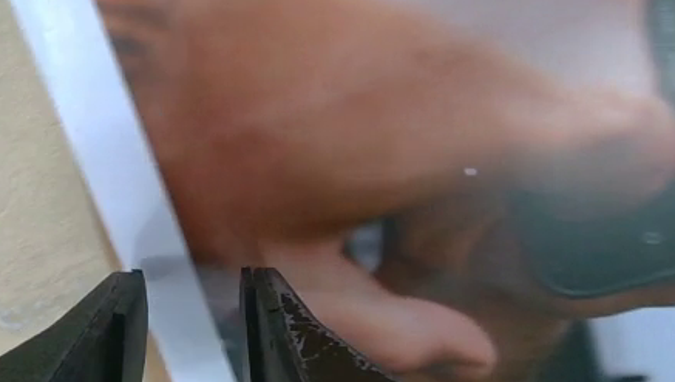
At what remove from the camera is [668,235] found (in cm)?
14.9

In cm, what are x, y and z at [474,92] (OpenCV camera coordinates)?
(2.6, -2.0, 13.7)

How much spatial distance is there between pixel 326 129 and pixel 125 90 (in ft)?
0.14

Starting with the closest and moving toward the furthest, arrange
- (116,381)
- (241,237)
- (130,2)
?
(116,381), (130,2), (241,237)

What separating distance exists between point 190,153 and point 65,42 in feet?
0.12

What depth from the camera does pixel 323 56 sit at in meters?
0.13

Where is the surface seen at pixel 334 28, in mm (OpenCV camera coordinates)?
(-1, -32, 131)

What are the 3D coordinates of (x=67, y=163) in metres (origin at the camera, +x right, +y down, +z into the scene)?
(-0.062, -0.006, 0.145)

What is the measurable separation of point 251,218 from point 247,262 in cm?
1.1

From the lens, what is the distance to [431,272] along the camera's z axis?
15.4 cm

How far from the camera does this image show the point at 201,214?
14.9 centimetres

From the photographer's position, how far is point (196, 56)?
13.4 cm

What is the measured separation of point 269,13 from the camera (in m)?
0.13

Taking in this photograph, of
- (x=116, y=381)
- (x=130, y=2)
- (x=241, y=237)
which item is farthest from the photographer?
(x=241, y=237)

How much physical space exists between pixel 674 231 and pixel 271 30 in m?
0.09

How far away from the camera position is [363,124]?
0.459 feet

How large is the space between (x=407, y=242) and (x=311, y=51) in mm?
47

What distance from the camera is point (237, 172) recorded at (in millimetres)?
145

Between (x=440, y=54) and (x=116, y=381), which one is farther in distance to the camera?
(x=440, y=54)

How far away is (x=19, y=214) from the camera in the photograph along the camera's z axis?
0.494 ft

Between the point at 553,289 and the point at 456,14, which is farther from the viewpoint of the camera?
the point at 553,289

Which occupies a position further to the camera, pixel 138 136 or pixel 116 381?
pixel 138 136
